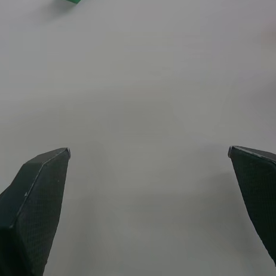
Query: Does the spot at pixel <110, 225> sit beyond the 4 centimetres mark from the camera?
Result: Yes.
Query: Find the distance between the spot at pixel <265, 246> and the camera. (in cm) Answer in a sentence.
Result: Seen from the camera, the spot at pixel <265, 246> lies at a depth of 7.6 centimetres.
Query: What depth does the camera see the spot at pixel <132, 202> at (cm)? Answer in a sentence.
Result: The z-distance from the camera to the spot at pixel <132, 202> is 10.5 centimetres.
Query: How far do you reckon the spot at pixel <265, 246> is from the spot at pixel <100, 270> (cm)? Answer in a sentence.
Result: The spot at pixel <265, 246> and the spot at pixel <100, 270> sit about 6.0 centimetres from each other.
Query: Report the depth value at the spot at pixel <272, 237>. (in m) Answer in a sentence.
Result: The distance between the lens and the spot at pixel <272, 237> is 0.075 metres.
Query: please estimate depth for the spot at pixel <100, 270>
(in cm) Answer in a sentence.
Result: The estimated depth of the spot at pixel <100, 270> from the camera is 9.2 centimetres.
